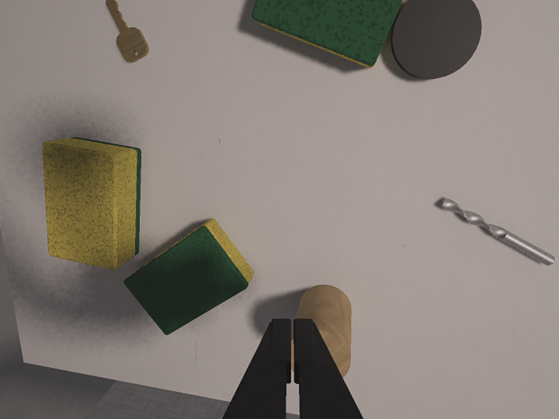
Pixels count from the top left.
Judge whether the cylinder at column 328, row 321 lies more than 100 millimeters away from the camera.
yes
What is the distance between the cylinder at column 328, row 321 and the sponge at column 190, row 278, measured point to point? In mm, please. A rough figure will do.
120 millimeters
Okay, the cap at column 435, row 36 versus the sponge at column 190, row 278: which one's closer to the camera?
the cap
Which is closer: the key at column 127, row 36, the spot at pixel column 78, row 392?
the key at column 127, row 36
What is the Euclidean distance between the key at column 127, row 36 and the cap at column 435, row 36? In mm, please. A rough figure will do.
224 millimeters
